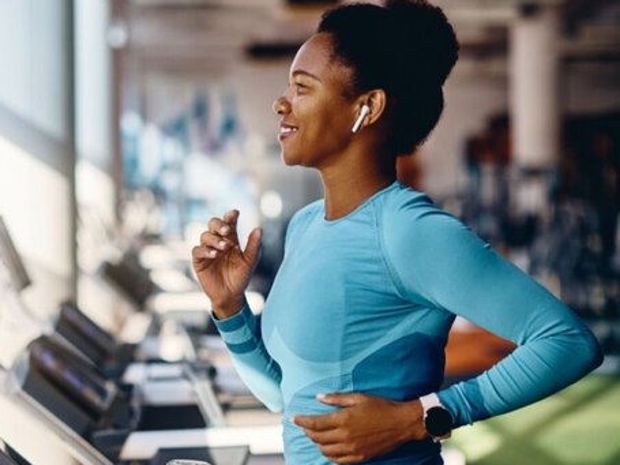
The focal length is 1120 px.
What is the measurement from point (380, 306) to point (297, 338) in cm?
12

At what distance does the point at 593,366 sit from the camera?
133 cm

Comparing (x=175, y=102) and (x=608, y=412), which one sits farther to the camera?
(x=175, y=102)

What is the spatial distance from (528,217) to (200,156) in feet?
42.2

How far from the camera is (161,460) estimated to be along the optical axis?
2.72 metres

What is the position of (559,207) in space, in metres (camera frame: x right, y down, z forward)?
(2.54, -0.25, 11.63)

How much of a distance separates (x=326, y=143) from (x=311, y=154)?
0.08ft

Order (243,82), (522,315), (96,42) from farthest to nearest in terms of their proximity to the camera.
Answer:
(243,82) > (96,42) > (522,315)

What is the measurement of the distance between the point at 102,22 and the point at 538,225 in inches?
268

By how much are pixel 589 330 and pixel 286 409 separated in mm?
398

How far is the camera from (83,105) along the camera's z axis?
392 inches

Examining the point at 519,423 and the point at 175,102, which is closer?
the point at 519,423

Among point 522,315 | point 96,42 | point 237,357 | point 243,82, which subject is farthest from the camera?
point 243,82

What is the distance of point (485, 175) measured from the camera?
21.5 m

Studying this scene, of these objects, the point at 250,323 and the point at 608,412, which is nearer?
the point at 250,323

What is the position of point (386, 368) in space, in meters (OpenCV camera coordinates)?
(0.09, 0.17, 1.38)

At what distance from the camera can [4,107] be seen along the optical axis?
4567 mm

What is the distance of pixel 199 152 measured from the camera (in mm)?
25316

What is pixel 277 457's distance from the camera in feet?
9.70

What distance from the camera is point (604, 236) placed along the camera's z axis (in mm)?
9711

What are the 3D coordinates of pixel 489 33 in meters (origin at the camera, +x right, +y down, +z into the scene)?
(3.32, -3.68, 21.08)

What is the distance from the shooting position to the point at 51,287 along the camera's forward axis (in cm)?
502

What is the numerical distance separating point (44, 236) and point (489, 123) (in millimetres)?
20581
